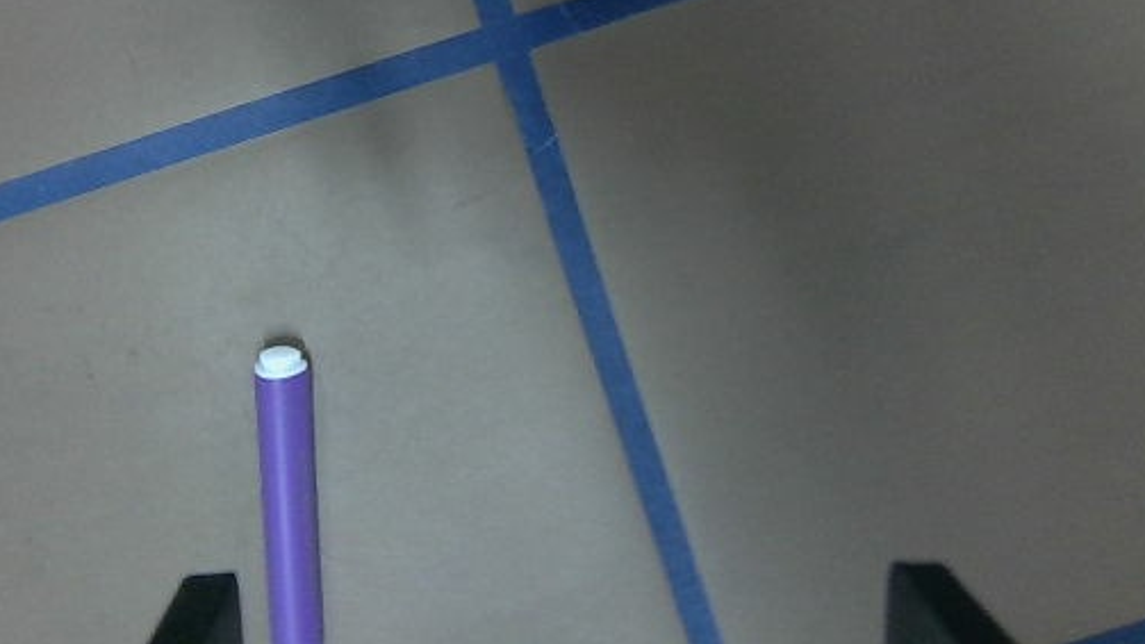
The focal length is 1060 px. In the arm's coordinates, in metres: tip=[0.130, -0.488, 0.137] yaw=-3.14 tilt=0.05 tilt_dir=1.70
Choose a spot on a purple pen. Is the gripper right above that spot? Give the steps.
Purple pen: pixel (281, 542)
Where the gripper would land: (518, 327)
Error right in the image ≈ -0.070 m
Error up in the image ≈ -0.060 m
Image right, in the arm's axes = (cos(yaw), sin(yaw)) = (cos(-3.14), sin(-3.14)) = (-1.000, -0.002)
Image up, in the arm's axes = (-sin(yaw), cos(yaw)) = (0.002, -1.000)
Move = error right * image right + error up * image up = -0.070 * (-1.000, -0.002) + (-0.060) * (0.002, -1.000) = (0.070, 0.060) m
New position = tip + move = (0.130, -0.488) + (0.070, 0.060) = (0.200, -0.428) m
Length of the move = sqrt(0.070^2 + 0.060^2) = 0.092 m
Lined up (within 0.02 m)? 0.092 >= 0.02, so no
